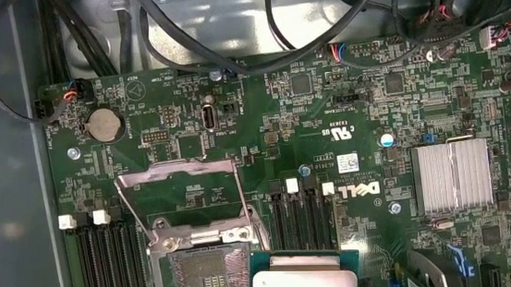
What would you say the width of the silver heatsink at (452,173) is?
4.6cm
